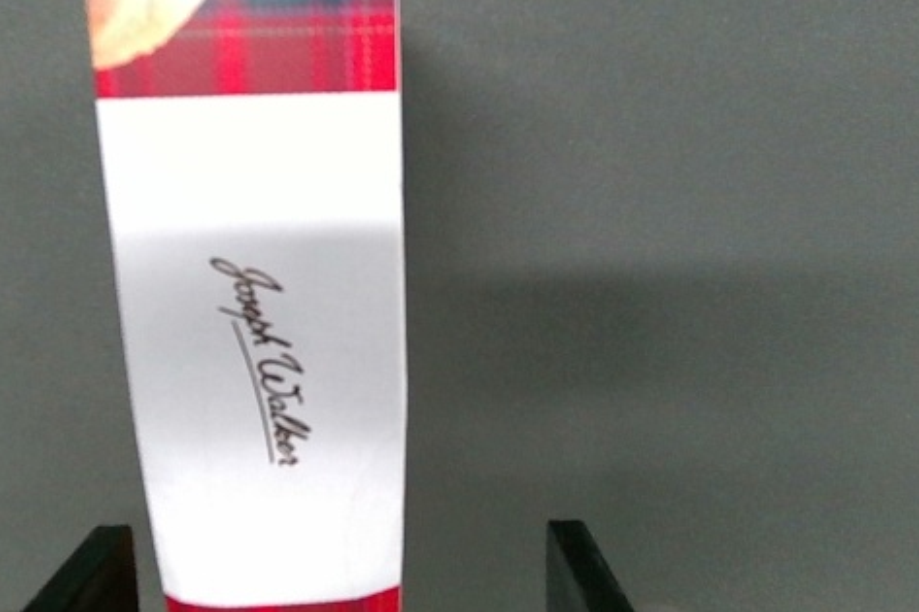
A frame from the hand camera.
**For the box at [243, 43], give the up-or-down offset from the gripper's boresight in the wrist image. [metres]**
up by 0.094 meters

**How far to the side of the end effector does the box lie (metres)?**
left by 0.007 meters

**Estimate depth: the box. [metres]**
0.096 meters

